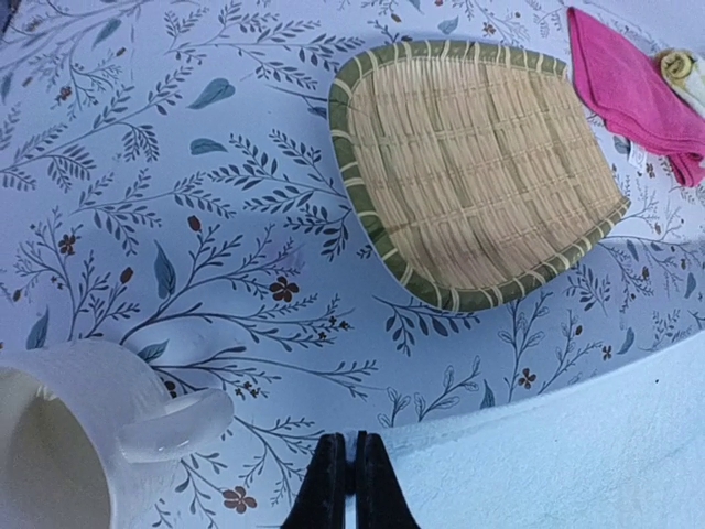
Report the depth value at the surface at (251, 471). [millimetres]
The camera is 183 mm from the surface at (251, 471).
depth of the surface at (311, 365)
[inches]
It's about 7.9 in away.
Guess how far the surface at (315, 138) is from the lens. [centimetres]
The camera is 22.2 cm from the surface at (315, 138).
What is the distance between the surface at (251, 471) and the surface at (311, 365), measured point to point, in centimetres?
~7.1 cm
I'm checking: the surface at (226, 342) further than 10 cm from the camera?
Yes.
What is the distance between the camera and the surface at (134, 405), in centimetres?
About 13.4 cm.
